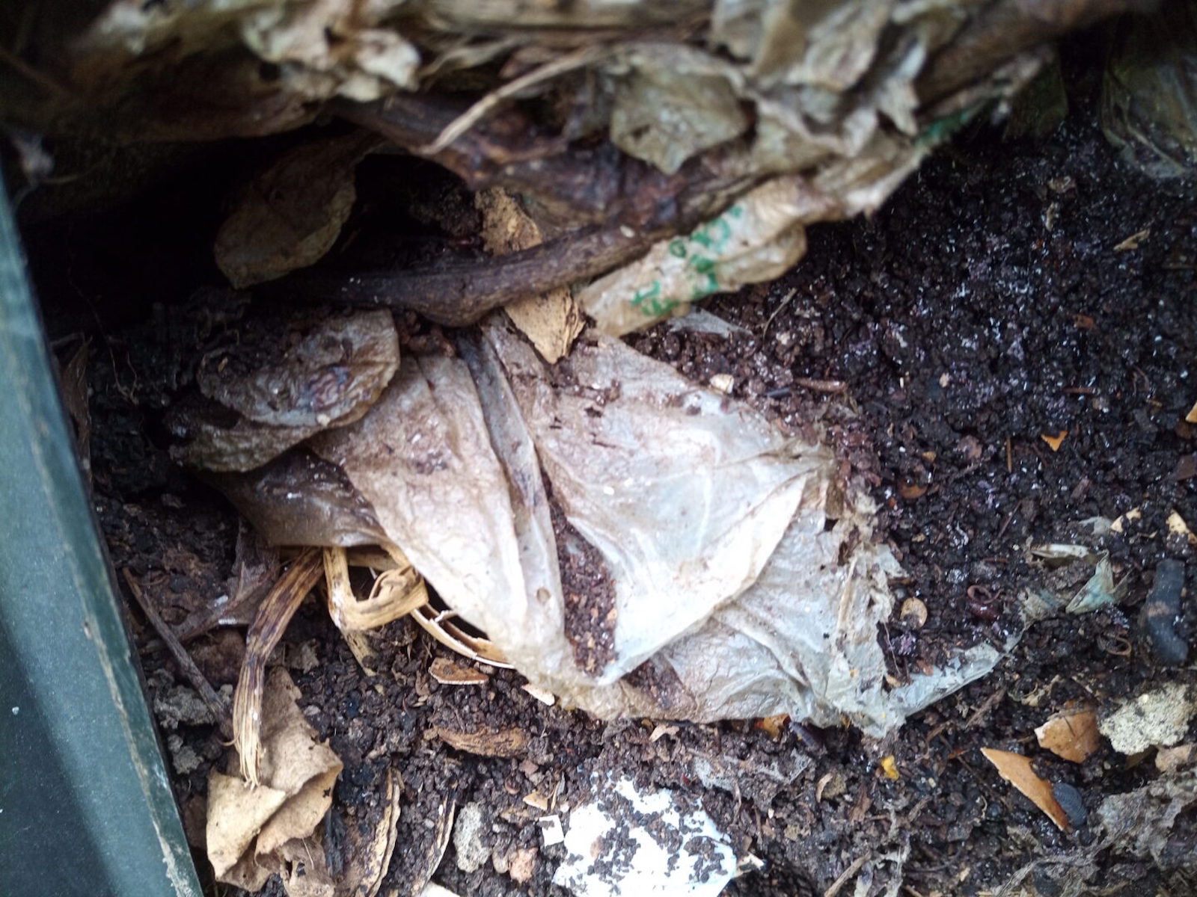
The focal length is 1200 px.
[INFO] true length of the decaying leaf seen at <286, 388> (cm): 5.8
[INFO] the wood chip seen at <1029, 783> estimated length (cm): 3.1
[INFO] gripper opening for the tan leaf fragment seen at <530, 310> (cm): 1.5
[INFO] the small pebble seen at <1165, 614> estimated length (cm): 2.5
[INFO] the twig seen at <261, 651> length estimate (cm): 5.7
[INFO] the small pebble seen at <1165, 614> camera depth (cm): 28.8
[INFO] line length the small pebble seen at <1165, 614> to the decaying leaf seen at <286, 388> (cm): 21.4
